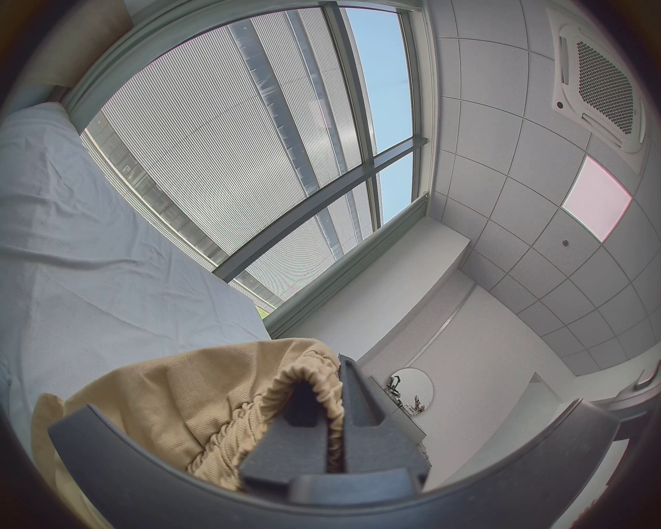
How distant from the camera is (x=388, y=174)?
6.077 feet

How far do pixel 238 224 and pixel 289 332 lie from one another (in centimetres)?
138.7

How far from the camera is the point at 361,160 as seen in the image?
5.189ft

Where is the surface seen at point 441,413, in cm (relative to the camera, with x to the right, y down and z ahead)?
(149.8, 200.1, 169.7)

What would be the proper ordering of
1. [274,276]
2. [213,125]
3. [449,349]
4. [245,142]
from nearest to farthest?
[213,125] < [245,142] < [274,276] < [449,349]

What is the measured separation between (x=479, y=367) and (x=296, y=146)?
11.239 ft

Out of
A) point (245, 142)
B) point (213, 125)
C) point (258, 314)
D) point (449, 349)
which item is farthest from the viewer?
point (449, 349)

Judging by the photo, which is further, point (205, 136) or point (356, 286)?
point (356, 286)

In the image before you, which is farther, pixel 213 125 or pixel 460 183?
pixel 460 183

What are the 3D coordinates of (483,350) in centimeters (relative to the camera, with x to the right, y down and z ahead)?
(228.4, 127.0, 197.3)

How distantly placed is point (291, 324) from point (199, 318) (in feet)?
4.485

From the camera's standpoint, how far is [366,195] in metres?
1.824

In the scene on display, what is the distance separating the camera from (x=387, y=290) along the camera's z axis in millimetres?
2107

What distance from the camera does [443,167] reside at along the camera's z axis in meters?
1.817

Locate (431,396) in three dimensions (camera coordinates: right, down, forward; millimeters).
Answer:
(1370, 1777, 1847)

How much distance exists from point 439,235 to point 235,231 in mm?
2594

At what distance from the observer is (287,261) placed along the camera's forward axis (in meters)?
1.635

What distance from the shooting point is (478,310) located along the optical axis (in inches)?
90.91

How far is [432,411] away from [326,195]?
2931mm

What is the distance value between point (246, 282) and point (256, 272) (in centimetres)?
12.8

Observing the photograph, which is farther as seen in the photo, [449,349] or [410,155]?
[449,349]

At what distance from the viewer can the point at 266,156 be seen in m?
1.056

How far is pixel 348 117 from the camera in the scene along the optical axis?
1218 mm
